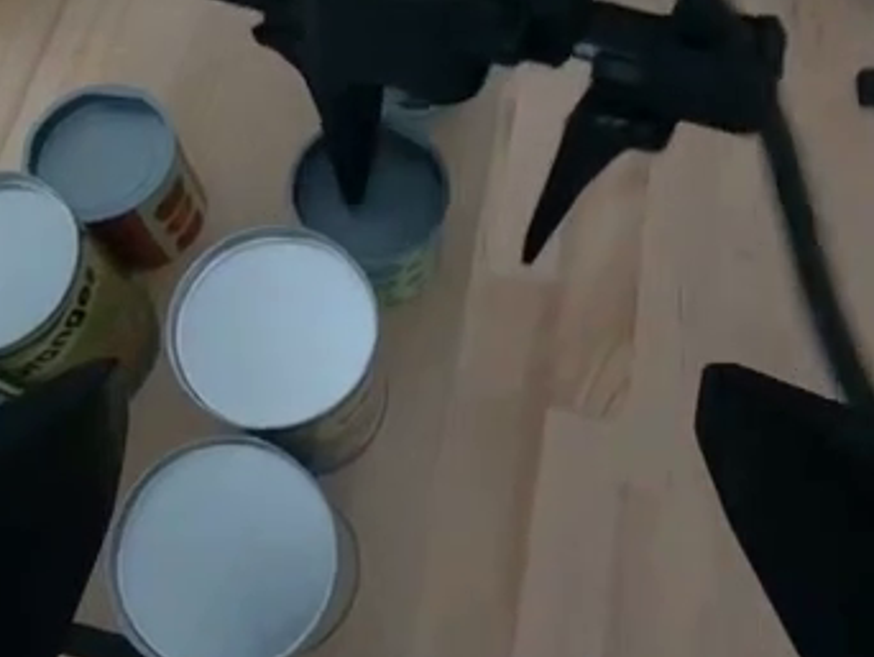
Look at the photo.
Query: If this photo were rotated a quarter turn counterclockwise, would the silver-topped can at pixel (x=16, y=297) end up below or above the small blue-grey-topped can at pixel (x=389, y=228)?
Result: Below.
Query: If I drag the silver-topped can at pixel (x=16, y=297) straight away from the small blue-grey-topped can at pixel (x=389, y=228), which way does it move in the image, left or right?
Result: Left.
